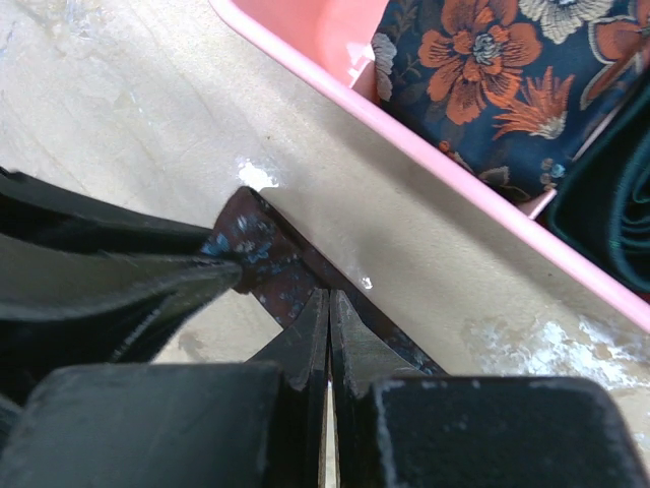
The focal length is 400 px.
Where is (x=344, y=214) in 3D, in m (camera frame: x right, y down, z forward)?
(0.006, -0.018, 0.195)

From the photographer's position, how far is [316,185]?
19.7 centimetres

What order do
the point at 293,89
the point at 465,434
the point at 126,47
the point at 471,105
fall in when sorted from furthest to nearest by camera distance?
the point at 126,47 → the point at 293,89 → the point at 471,105 → the point at 465,434

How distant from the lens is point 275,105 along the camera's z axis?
19.7 centimetres

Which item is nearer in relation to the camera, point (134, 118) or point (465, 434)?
point (465, 434)

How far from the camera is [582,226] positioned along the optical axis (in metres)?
0.109

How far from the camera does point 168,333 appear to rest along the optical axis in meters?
0.143

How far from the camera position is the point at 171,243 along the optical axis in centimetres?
14.0

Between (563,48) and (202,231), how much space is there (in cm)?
13.0

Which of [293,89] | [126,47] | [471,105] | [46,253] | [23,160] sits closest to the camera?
[46,253]

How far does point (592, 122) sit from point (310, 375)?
84 mm

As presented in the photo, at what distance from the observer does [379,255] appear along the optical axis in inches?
7.62

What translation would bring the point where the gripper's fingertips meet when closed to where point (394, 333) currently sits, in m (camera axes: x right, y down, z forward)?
(0.030, 0.022, 0.040)

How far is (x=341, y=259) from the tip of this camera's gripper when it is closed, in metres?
0.051

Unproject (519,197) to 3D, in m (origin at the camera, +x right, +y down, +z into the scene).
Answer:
(0.052, -0.015, 0.111)

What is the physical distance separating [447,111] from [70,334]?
118 millimetres

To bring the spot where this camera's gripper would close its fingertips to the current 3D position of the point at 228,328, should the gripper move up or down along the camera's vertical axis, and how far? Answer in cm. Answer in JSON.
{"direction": "down", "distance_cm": 2.6}

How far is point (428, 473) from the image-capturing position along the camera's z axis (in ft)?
0.095

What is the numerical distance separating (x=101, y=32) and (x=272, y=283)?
0.173 meters

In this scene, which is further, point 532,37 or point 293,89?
point 293,89

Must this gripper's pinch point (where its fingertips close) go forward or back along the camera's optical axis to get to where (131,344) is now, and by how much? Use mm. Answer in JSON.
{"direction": "back", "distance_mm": 26}

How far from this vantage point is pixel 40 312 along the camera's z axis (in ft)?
0.237

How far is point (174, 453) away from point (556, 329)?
186 mm

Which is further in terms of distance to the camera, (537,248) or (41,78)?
(41,78)

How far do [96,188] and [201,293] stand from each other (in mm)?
137

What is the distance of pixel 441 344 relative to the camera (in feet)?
0.629

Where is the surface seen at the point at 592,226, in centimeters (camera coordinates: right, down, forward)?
(6.8, -0.6, 10.4)
